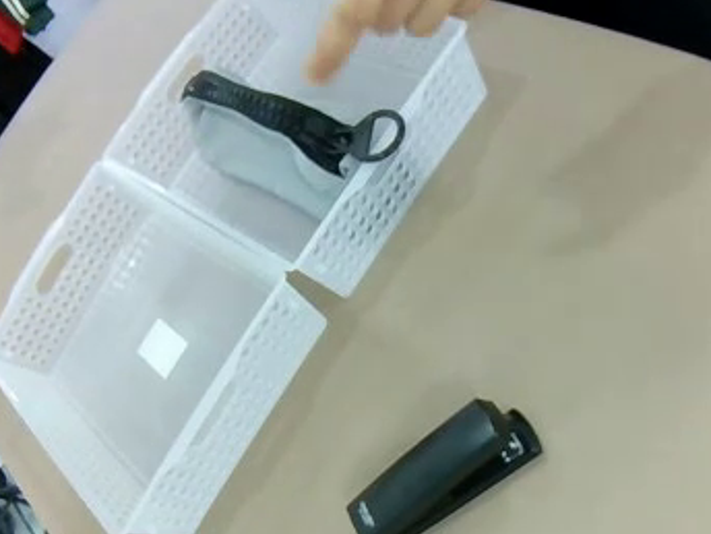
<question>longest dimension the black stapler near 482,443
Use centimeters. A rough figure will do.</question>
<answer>Best guess, 12 cm.</answer>
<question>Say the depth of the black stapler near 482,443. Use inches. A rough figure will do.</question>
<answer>16 in from the camera.</answer>
